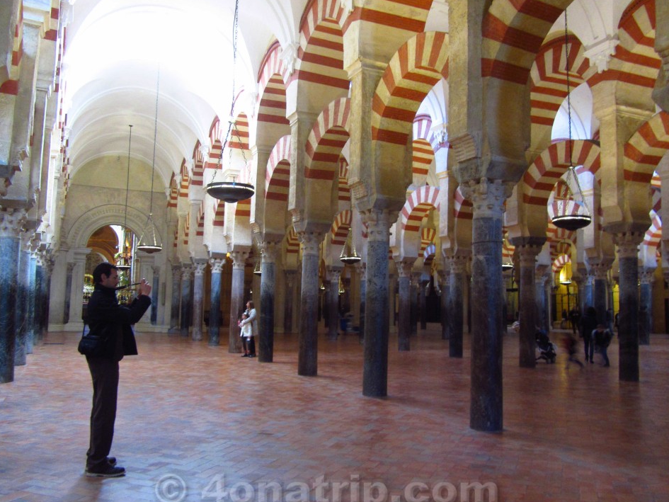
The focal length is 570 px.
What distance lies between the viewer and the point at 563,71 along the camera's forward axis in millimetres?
8203

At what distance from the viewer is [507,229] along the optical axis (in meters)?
9.64

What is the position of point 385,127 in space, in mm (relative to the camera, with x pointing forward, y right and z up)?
(6206, 550, 1331)

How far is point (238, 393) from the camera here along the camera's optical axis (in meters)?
5.97

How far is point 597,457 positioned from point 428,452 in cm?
104

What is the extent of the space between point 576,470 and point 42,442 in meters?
3.34

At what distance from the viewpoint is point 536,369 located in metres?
8.47

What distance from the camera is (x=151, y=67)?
1274cm

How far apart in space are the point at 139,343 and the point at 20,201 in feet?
26.8

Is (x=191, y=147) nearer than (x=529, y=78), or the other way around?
(x=529, y=78)

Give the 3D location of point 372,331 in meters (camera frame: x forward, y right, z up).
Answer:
(5.95, 0.39, -0.84)

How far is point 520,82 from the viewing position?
15.5 feet

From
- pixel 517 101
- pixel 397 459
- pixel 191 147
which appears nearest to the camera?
pixel 397 459

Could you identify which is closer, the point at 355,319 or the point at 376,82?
the point at 376,82

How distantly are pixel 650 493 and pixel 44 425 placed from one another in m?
4.00

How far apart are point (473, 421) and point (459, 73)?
108 inches

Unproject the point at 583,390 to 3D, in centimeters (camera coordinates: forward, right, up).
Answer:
(636, 274, -153)

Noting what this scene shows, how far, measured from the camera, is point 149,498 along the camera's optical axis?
2721 mm

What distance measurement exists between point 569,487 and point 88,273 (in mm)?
27228

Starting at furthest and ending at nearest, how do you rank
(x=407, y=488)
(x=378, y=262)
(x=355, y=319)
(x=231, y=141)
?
1. (x=355, y=319)
2. (x=231, y=141)
3. (x=378, y=262)
4. (x=407, y=488)

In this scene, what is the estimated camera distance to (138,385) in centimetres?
646

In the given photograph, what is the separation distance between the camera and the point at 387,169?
20.3 ft
